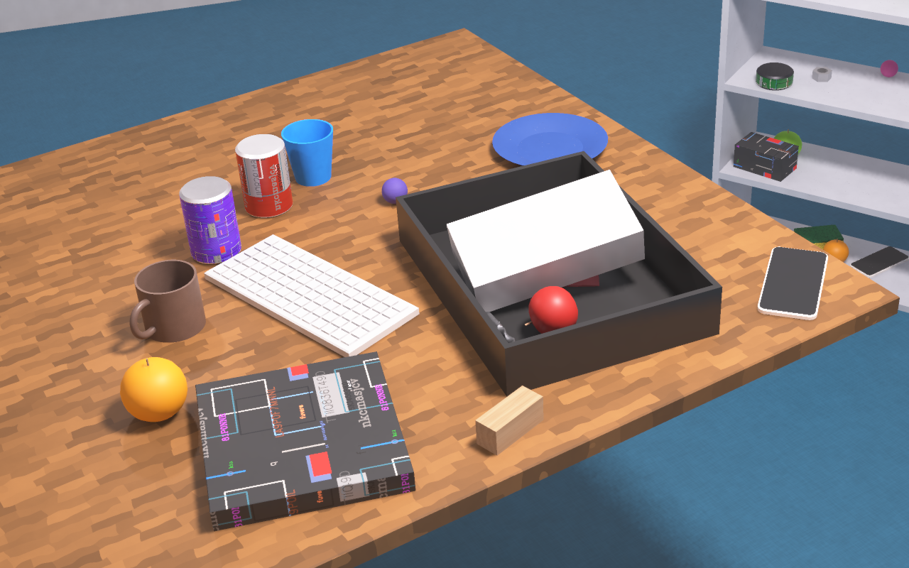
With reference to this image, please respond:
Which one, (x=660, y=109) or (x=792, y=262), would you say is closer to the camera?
(x=792, y=262)

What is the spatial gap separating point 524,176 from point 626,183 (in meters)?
0.18

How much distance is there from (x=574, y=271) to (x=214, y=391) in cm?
49.7

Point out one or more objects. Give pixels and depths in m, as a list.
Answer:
- plate (548, 138): 2.209 m
- phone (793, 283): 1.821 m

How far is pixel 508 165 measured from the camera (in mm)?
2148

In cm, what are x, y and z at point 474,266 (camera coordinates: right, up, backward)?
(2.7, 2.3, -177.4)

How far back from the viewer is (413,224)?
6.174 ft

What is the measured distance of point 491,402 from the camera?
1.66 meters

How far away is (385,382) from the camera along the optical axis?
1658 mm

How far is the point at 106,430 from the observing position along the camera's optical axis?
1659 mm

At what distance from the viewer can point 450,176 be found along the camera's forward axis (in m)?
2.13

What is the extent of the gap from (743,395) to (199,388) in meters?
1.64

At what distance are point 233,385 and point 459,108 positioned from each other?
833mm

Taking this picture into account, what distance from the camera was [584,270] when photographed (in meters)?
1.80

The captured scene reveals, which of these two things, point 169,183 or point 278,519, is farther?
point 169,183

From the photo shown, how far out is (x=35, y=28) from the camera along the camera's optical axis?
4.95 m

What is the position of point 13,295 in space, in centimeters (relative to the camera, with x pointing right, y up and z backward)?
(-62.8, -1.7, -192.0)

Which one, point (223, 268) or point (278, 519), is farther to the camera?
point (223, 268)
